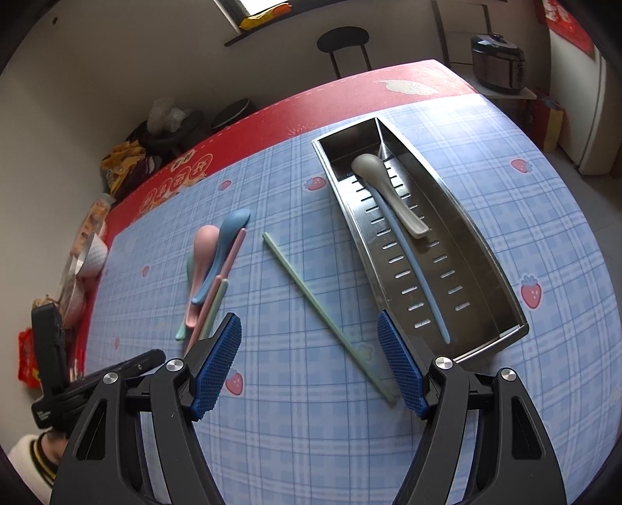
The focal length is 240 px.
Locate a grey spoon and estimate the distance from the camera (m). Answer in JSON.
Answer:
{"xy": [389, 194], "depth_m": 0.229}

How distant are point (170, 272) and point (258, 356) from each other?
0.222 metres

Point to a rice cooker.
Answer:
(498, 62)

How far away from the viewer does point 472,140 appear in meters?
0.224

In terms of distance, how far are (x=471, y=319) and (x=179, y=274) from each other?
36.6cm

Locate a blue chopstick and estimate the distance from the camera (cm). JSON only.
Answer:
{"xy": [420, 272], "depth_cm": 18.7}

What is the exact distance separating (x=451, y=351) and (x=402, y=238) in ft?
0.356

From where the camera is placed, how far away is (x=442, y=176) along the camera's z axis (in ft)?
0.729

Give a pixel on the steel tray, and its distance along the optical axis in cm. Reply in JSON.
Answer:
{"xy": [486, 253], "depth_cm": 13.7}

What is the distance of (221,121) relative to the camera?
38.51 inches

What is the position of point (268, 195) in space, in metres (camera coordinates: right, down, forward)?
(-0.052, -0.086, 0.320)

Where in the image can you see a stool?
(344, 43)

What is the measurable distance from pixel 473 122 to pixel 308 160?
25.2 centimetres

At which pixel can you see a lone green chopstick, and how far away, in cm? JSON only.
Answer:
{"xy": [323, 307], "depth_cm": 21.4}

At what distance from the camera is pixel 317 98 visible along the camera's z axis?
0.419 meters

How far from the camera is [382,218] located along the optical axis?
231mm

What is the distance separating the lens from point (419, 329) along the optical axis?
0.170 meters

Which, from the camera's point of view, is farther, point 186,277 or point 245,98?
point 245,98

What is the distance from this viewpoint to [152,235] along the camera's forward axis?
43.1cm

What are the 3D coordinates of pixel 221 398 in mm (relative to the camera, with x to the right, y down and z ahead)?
(-89, 147, 209)

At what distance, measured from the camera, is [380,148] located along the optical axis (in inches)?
10.94

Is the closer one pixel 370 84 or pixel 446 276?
pixel 446 276

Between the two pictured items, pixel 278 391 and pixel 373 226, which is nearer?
pixel 278 391
